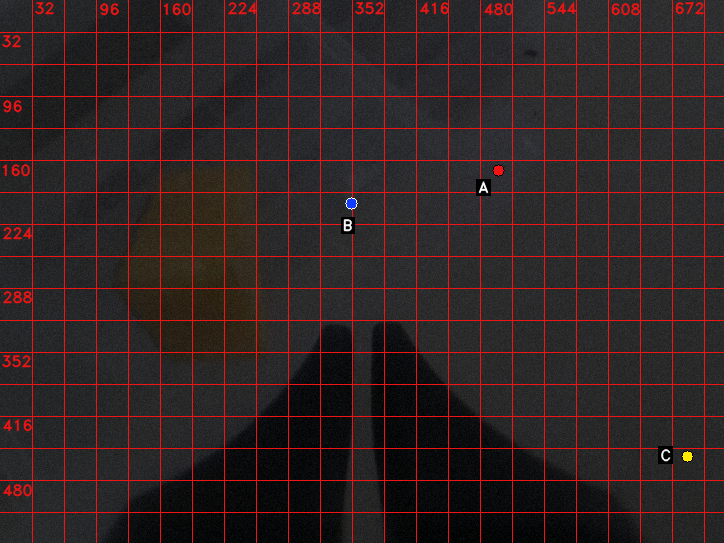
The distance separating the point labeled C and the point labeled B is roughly 23.7cm.
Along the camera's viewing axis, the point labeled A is 37.3cm out.
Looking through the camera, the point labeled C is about 28.9cm away.
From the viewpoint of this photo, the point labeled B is 37.2cm away.
